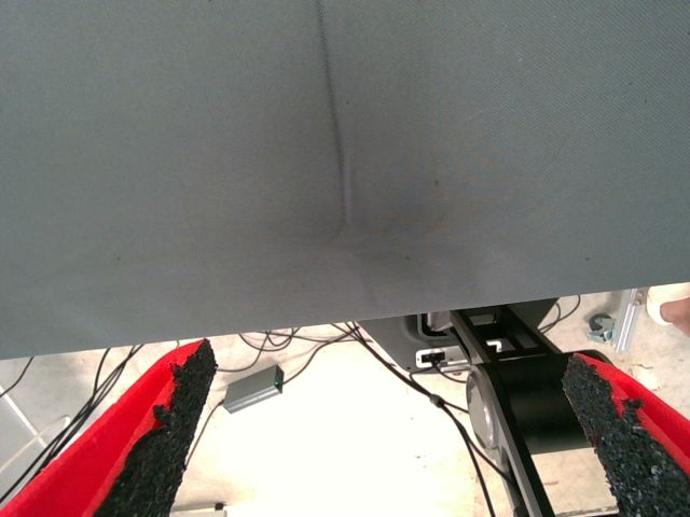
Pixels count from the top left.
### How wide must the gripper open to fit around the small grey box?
A grasp on the small grey box requires a jaw opening of about 0.09 m.

